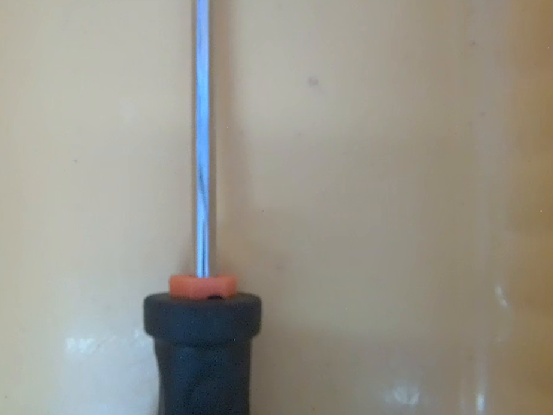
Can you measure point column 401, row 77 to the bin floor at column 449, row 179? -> about 2.3cm
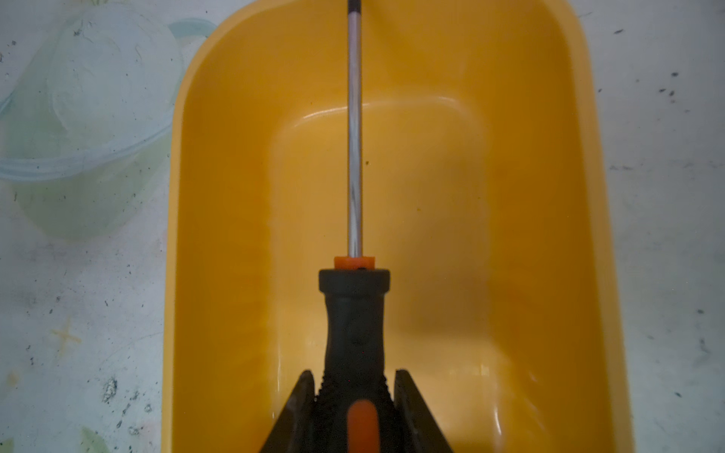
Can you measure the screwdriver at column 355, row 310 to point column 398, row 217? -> about 8.4cm
